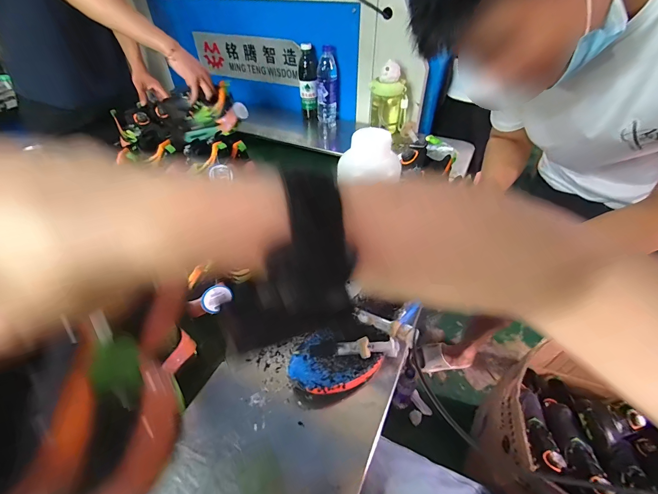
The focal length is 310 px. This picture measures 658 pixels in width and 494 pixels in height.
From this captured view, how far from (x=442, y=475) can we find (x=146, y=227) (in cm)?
50.5

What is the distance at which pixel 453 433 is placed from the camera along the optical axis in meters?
1.007

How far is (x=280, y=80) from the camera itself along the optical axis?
112.6cm

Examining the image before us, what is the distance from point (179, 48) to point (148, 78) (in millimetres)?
321

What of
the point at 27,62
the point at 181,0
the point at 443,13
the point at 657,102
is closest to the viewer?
the point at 443,13

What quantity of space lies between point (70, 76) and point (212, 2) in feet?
1.686

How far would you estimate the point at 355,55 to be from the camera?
3.122 feet

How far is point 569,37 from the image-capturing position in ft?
1.139

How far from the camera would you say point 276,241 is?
0.360 ft

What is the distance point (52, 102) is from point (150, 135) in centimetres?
45.0

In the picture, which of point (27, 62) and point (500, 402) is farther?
point (27, 62)

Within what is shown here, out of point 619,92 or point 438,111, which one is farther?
point 438,111

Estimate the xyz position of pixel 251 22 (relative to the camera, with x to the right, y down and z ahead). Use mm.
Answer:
(-257, -749, 1040)

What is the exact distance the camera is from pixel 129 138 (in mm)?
928

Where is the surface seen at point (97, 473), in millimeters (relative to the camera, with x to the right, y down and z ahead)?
(-97, 95, 131)

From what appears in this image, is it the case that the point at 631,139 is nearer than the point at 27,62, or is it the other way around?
the point at 631,139

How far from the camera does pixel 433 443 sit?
101.0 centimetres

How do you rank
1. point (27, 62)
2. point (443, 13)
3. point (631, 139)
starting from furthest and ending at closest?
1. point (27, 62)
2. point (631, 139)
3. point (443, 13)

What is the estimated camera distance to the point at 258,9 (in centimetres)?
100.6

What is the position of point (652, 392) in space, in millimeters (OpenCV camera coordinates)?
(152, 68, 147)

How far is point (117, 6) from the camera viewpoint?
681mm

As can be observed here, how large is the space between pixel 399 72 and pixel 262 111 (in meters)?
0.598

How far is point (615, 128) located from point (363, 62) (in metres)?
0.719
